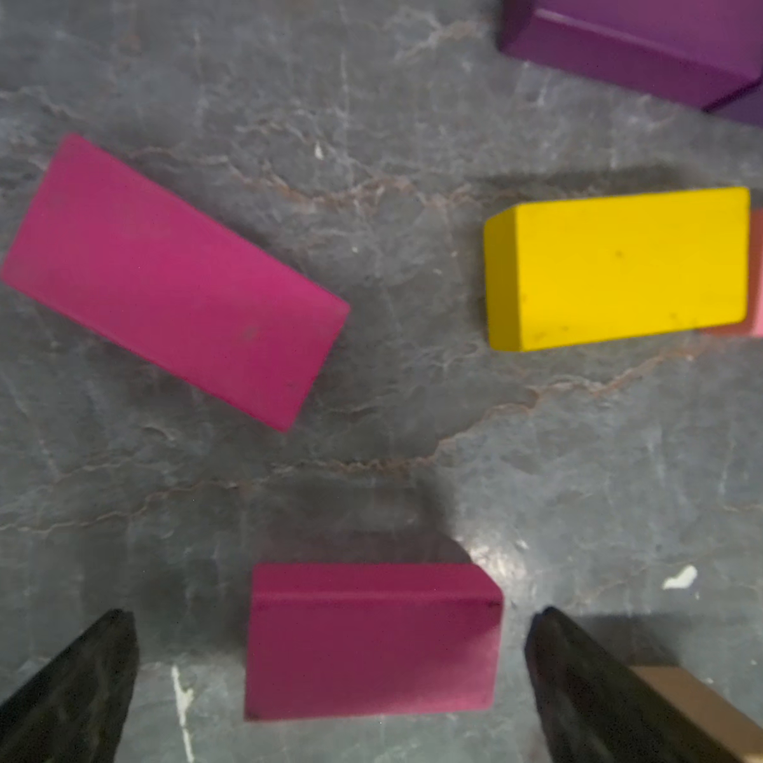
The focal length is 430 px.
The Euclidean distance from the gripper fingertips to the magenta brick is 1 centimetre.
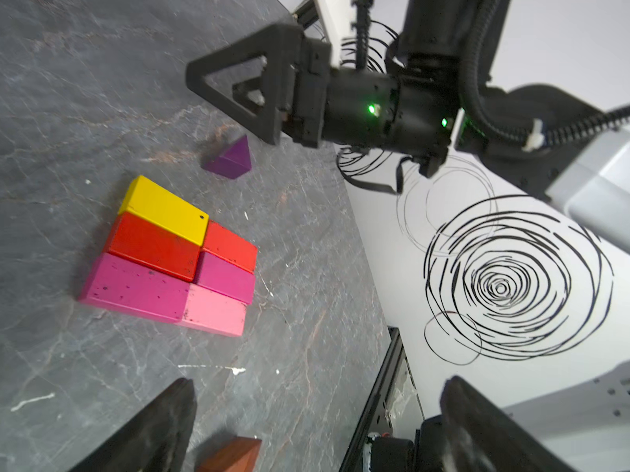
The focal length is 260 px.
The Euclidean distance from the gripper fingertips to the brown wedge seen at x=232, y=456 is 16 centimetres.
